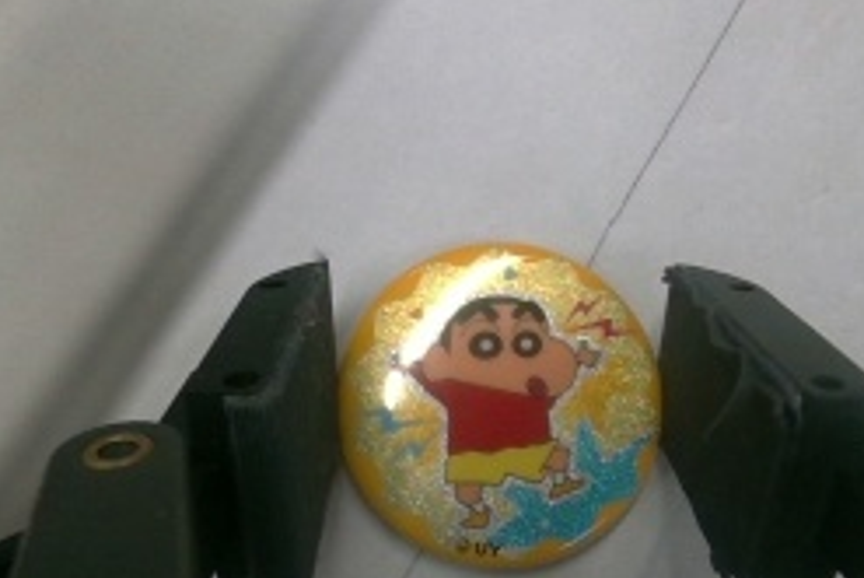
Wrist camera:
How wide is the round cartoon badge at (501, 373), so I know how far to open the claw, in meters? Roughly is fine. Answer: 0.04 m.
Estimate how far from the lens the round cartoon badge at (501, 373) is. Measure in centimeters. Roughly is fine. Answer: 9 cm.
